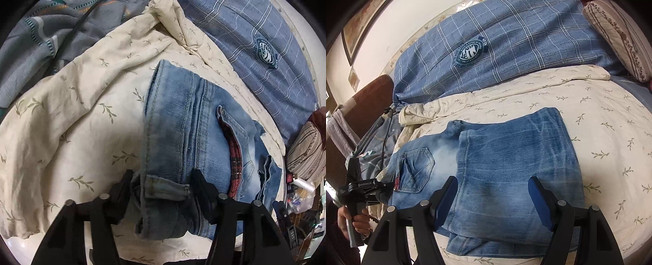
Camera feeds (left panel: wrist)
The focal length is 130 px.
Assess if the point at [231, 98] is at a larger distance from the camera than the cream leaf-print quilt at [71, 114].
Yes
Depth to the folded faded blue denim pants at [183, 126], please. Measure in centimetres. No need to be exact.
Approximately 10 centimetres
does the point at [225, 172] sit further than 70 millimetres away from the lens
Yes
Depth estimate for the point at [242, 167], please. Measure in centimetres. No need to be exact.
Approximately 12 centimetres
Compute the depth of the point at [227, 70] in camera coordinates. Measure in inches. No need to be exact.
Approximately 12 inches
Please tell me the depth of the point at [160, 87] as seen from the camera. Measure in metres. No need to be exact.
Approximately 0.10 metres
